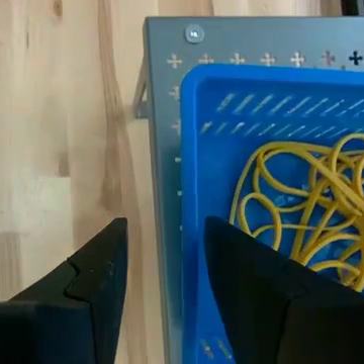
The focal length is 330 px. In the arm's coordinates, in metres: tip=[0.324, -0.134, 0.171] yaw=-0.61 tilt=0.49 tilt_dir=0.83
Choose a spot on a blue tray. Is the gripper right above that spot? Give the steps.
Blue tray: pixel (285, 201)
Where the gripper would land: (174, 237)
Offset right in the image ~ 0.058 m
Offset up in the image ~ 0.015 m
Image right, in the arm's axes = (cos(yaw), sin(yaw)) = (cos(-0.61), sin(-0.61)) = (0.820, -0.573)
Image up, in the arm's axes = (-sin(yaw), cos(yaw)) = (0.573, 0.820)
Move = offset right * image right + offset up * image up = 0.058 * (0.820, -0.573) + 0.015 * (0.573, 0.820) = (0.056, -0.021) m
New position = tip + move = (0.324, -0.134) + (0.056, -0.021) = (0.380, -0.155) m
Length of the move = sqrt(0.056**2 + (-0.021)**2) = 0.060 m
Lined up (within 0.02 m)? 0.060 >= 0.02, so no
